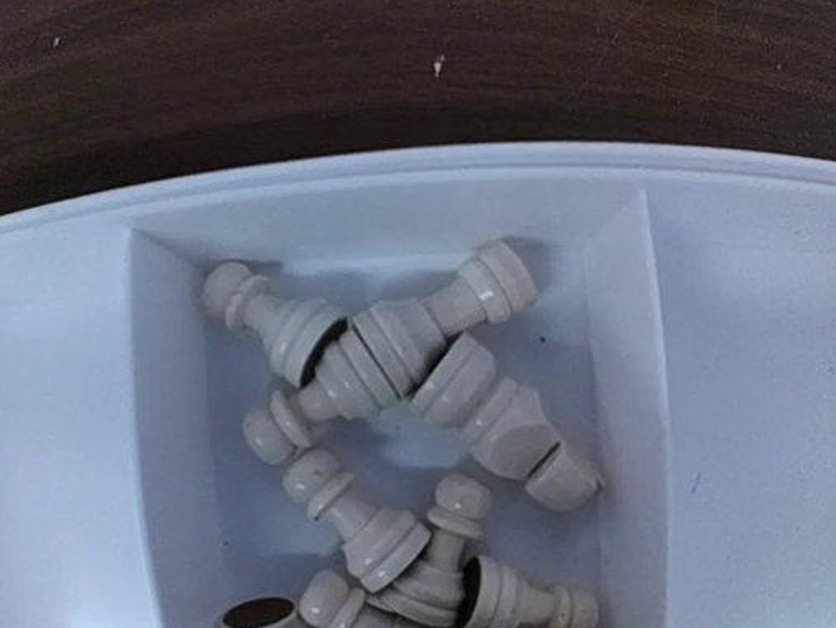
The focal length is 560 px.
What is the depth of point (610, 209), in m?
0.086
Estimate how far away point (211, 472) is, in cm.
10.4
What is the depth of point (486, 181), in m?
0.075
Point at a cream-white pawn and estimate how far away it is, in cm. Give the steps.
Pixel: (386, 540)
Endpoints: (296, 459), (406, 568)
Apparent size = √((406 - 296)² + (568 - 459)²) = 155 px
Real size ≈ 2.8 cm
Depth = focal length × real size / apparent size = 560 × 2.8 / 155 = 10.1 cm
